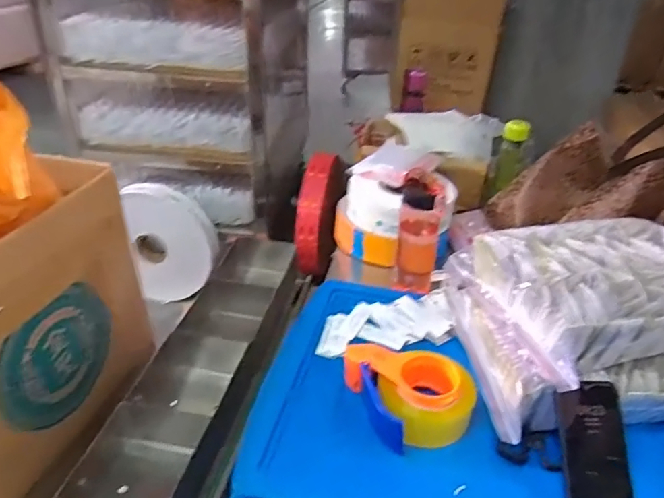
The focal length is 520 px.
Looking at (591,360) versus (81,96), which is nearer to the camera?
(591,360)

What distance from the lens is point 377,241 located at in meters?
1.002

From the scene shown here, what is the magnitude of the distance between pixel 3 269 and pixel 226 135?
2.627 feet

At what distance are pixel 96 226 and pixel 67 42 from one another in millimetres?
744

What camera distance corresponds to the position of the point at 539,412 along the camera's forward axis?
0.610 metres

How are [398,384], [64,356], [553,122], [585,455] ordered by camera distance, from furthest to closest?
[553,122] > [64,356] > [398,384] > [585,455]

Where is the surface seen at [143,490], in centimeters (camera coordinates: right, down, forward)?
(-25.7, 33.0, 72.0)

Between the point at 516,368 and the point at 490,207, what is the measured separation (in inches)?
21.25

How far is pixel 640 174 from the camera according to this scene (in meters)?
0.883

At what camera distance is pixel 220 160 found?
4.906ft

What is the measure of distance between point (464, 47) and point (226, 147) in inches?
31.42

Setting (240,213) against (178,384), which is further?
(240,213)

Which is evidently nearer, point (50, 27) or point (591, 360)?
point (591, 360)

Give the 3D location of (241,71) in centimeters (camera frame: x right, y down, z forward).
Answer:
(-22.7, -44.9, 134.9)

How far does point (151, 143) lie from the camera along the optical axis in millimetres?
1507

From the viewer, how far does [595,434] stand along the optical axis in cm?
57.3

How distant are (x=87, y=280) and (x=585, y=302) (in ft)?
2.534

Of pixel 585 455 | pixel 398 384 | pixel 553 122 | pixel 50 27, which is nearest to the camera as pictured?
pixel 585 455

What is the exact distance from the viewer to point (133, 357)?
3.297 ft

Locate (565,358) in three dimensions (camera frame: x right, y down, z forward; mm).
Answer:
(254, 119, 549)

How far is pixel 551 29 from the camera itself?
1604mm

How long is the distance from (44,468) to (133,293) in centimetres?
31.9

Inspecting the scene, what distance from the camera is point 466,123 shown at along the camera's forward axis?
1.286m
